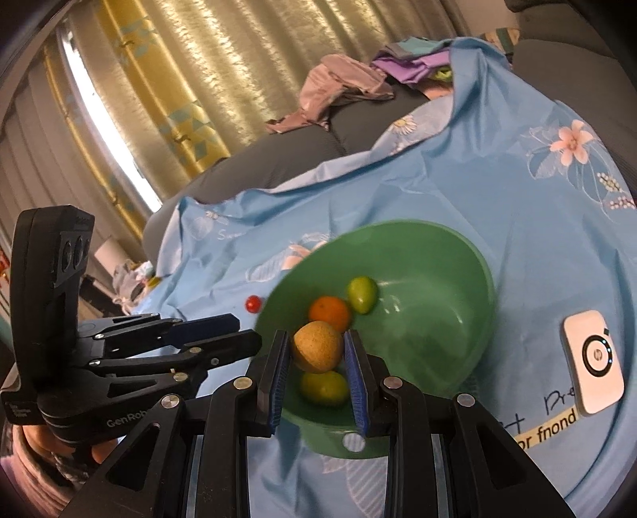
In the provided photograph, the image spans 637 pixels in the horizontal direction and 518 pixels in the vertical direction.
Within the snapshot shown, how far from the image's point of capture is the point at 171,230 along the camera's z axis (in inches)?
26.40

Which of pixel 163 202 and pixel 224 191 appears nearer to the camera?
pixel 224 191

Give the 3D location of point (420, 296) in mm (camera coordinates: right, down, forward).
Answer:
(107, 24, 239)

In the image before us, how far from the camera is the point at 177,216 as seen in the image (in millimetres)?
651

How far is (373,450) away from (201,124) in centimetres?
124.3

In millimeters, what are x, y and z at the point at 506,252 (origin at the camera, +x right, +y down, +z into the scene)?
(228, -25, 230)

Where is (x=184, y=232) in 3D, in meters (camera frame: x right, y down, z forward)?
(-0.413, -0.125, 0.677)

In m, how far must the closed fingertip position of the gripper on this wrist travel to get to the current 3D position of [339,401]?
0.099

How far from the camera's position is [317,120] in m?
0.562

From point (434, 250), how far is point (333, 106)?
1.812ft

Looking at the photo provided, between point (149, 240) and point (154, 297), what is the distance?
250 millimetres

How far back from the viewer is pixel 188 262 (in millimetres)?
651

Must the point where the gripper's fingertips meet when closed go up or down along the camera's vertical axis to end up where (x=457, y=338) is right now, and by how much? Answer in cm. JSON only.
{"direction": "down", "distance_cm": 2.1}

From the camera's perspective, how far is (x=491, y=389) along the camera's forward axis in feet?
0.474

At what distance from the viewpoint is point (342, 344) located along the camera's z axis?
0.114m

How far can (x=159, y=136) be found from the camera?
2.899ft

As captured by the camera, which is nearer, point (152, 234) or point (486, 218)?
point (486, 218)

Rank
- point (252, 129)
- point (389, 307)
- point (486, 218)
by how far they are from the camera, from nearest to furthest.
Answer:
point (389, 307)
point (486, 218)
point (252, 129)

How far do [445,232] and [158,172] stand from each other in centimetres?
124.3

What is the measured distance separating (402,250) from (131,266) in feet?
3.438

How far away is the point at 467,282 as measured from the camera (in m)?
0.177

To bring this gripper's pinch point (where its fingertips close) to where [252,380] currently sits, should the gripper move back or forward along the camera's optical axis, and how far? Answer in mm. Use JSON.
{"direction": "back", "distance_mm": 50}

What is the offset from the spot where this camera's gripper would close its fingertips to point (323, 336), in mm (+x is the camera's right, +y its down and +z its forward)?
(2, -7, -17)

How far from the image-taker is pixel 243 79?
77.9cm

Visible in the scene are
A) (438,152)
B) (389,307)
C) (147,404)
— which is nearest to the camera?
(147,404)

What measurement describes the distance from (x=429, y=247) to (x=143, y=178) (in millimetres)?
1335

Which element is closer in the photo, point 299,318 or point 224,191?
point 299,318
